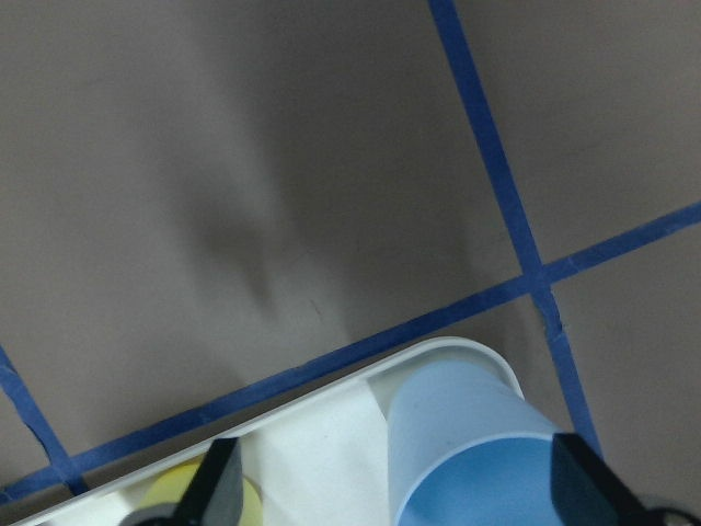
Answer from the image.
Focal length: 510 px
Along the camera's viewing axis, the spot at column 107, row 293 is 223 millimeters out.
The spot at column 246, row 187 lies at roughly 217 millimeters from the camera.
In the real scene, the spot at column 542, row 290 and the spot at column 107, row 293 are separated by 197 millimeters, point to point.
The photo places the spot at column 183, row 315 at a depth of 228 millimeters.
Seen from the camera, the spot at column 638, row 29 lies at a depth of 215 millimeters.
